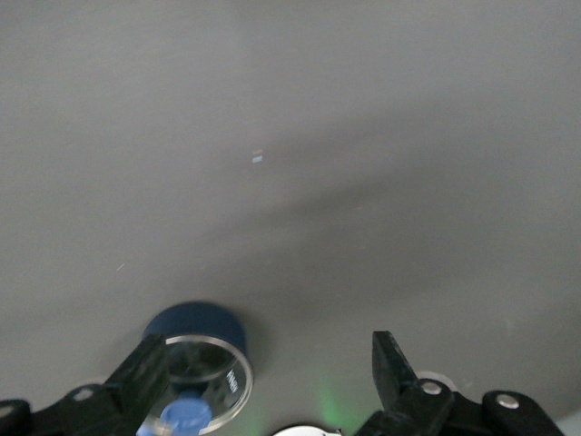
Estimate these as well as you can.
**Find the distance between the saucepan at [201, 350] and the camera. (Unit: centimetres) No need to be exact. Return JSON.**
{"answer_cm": 47}

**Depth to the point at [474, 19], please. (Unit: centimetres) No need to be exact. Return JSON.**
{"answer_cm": 45}

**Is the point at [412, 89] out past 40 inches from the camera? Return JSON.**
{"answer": false}

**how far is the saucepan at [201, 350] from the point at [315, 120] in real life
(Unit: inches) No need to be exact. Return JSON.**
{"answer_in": 13}

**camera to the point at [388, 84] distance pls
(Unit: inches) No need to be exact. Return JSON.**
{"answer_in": 18}

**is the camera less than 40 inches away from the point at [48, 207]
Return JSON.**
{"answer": true}

